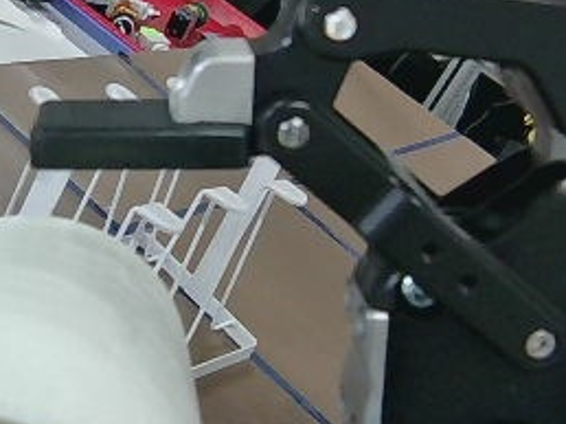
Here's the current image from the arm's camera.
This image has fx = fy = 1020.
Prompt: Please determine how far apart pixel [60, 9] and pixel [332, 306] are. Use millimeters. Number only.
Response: 602

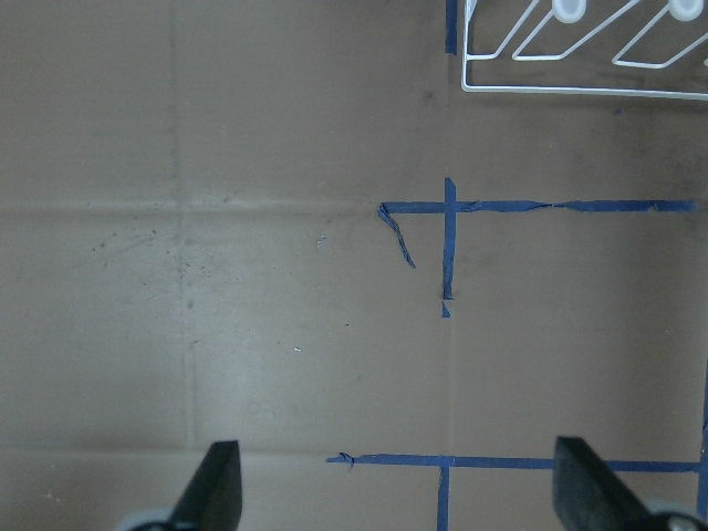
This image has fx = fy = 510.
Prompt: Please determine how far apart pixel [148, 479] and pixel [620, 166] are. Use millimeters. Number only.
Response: 534

